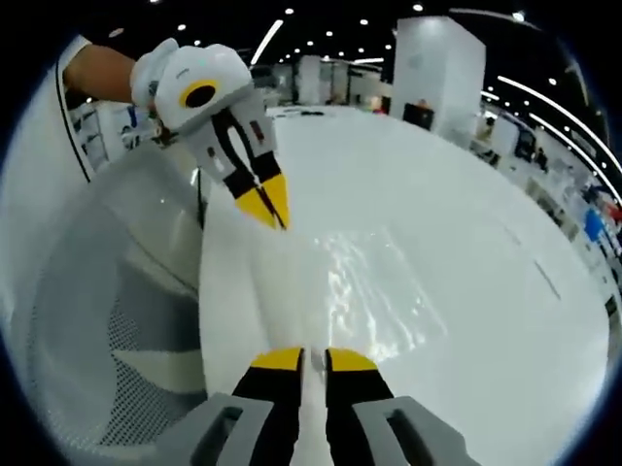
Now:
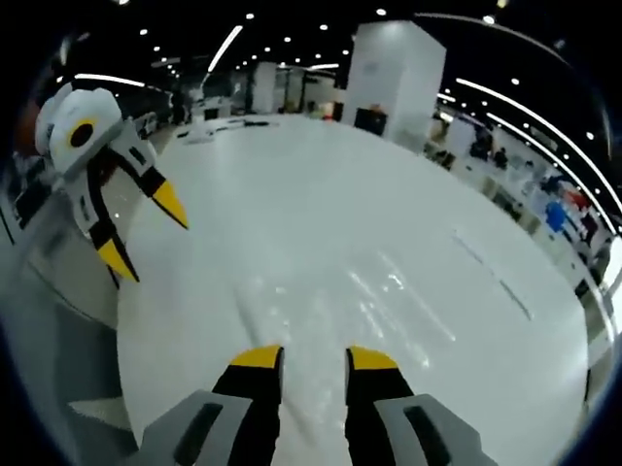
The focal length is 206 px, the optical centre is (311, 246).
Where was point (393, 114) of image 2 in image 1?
[439, 110]
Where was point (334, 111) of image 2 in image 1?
[383, 105]
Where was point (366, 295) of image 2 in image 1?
[428, 251]
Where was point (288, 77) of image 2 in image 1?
[332, 70]
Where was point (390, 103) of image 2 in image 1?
[436, 99]
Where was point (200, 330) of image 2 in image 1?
[290, 265]
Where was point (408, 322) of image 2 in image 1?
[461, 277]
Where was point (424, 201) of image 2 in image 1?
[470, 189]
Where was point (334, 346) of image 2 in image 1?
[405, 284]
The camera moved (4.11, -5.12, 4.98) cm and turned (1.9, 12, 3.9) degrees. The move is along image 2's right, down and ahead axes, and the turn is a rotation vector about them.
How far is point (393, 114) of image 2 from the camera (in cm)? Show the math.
Match in image 1: (439, 110)
Lens distortion: too large to triangulate
Depth ≈ 179.3 cm
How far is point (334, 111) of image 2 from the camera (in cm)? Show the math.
Match in image 1: (383, 105)
Lens distortion: too large to triangulate
Depth ≈ 245.5 cm
